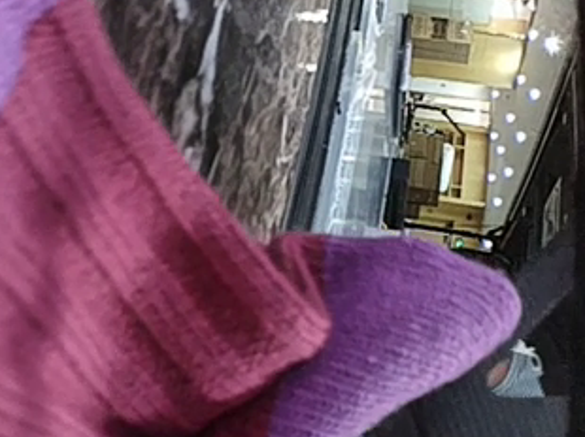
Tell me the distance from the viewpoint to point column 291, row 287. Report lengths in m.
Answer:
0.08
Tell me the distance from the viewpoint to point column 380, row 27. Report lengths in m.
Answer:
0.44
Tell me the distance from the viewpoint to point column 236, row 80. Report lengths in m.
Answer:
0.14
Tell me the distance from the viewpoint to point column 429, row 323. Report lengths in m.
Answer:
0.09
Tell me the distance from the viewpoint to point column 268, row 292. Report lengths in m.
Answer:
0.08
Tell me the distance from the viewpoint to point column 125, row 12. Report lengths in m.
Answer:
0.09
